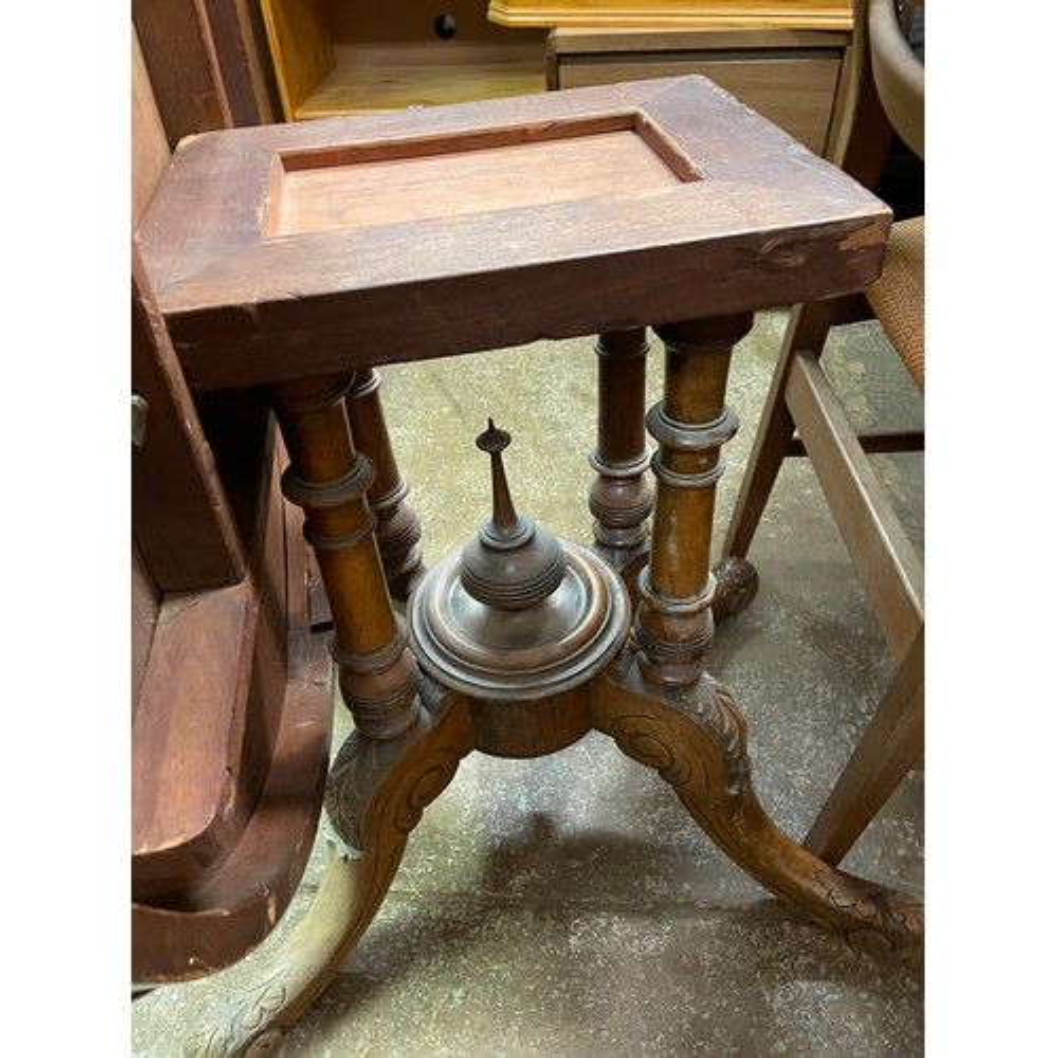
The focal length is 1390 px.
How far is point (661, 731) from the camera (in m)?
1.271
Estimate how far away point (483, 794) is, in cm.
160.2
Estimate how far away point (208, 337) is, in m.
0.882
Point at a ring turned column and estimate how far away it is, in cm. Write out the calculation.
Position in the image: (686, 500)
Edge pixels: (669, 686), (703, 322)
Size in pixels = √((703 − 669)² + (686 − 322)²) = 366 px
Physical size ≈ 29.0 cm
Depth = focal length × physical size / size in pixels = 1390 × 29.0 / 366 = 110.1 cm
